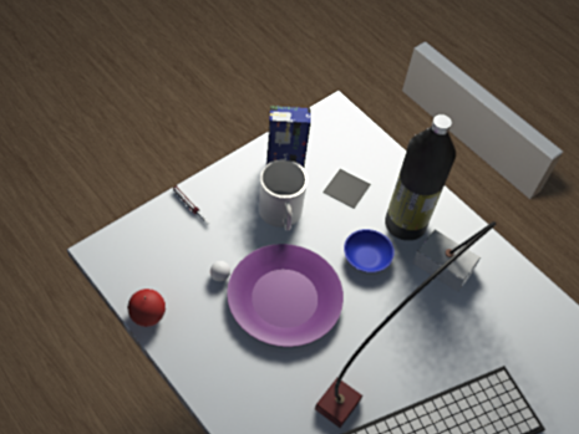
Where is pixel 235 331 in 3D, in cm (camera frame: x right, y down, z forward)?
(-9.9, 21.3, 142.2)

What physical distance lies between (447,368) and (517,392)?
12.6 centimetres

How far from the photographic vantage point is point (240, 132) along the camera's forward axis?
282.4cm

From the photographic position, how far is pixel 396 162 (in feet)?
5.514

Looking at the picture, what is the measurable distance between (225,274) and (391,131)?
157.1cm

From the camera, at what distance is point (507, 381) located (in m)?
1.390

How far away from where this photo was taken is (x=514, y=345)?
1.451 metres

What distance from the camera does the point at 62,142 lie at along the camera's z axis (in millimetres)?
2736

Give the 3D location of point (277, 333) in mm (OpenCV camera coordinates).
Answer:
(-23, 216, 1414)

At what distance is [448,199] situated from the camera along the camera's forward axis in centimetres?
163.4

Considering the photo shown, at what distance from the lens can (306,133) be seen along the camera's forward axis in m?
1.517

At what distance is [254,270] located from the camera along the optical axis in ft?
4.879

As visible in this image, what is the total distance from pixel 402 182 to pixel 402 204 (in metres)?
0.055

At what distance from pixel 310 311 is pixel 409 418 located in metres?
0.266

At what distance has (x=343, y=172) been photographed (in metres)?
1.651

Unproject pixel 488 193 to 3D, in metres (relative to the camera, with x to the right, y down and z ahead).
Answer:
(0.702, -0.083, 2.749)
